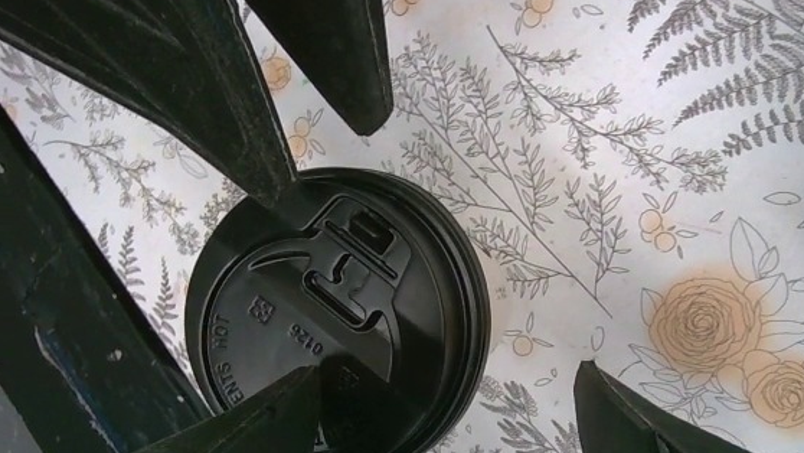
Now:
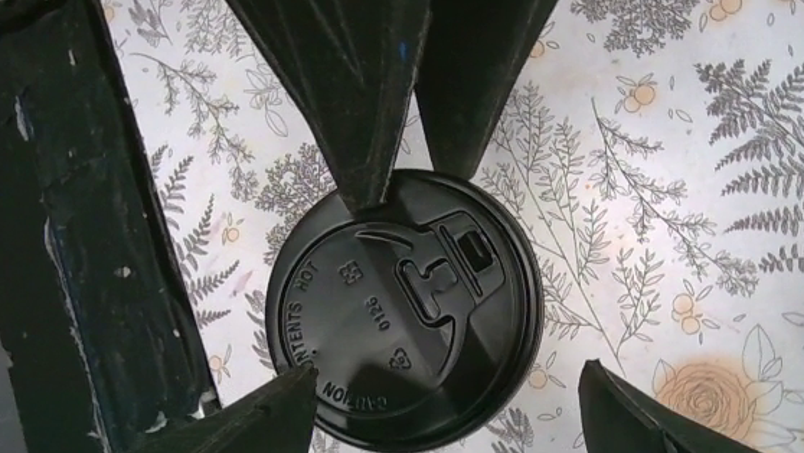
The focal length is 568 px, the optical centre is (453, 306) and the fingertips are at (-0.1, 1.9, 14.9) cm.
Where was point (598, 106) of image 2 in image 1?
[496, 32]
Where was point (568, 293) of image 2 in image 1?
[526, 247]
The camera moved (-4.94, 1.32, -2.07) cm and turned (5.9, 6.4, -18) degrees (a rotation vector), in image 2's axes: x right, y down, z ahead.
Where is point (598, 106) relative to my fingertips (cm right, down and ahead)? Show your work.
In image 1: (496, 32)
Lens distortion: small
Corrected for the turn = (496, 32) rotated by (-5.9, -6.4, 18) degrees = (503, 118)
Disparity in x = 503 - 598 = -95 px
Pixels from centre = 503 - 453 = 50 px
Depth = (focal length · move right - pixels from centre · move ahead) / disparity = (568 · (-4.94) - 50 · (-2.07)) / (-95) = (-2805.92 - (-103.5)) / (-95) = -2702.42 / (-95) = 28.4 cm
Right of the camera = (x - centre x) · depth / focal length = (598 - 453) · 28.4 / 568 = 7.2 cm
Down from the camera = (y - centre y) · depth / focal length = (106 - 306) · 28.4 / 568 = -10.0 cm
Offset = (right, down, depth) - fingertips = (7.2, -10.0, 28.4) - (-0.1, 1.9, 14.9) = (7.3, -11.9, 13.5) cm
Would closing now pinch that exact spot? no
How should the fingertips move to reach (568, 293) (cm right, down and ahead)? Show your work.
In image 1: (526, 247)
Lens distortion: small
Corrected for the turn = (526, 247) rotated by (-5.9, -6.4, 18) degrees = (468, 320)
Disparity in x = 468 - 568 = -100 px
Pixels from centre = 468 - 453 = 15 px
Depth = (focal length · move right - pixels from centre · move ahead) / disparity = (568 · (-4.94) - 15 · (-2.07)) / (-100) = (-2805.92 - (-31.05)) / (-100) = -2774.87 / (-100) = 27.7 cm
Right of the camera = (x - centre x) · depth / focal length = (568 - 453) · 27.7 / 568 = 5.6 cm
Down from the camera = (y - centre y) · depth / focal length = (293 - 306) · 27.7 / 568 = -0.6 cm
Offset = (right, down, depth) - fingertips = (5.6, -0.6, 27.7) - (-0.1, 1.9, 14.9) = (5.7, -2.5, 12.8) cm
Would closing now pinch that exact spot? no
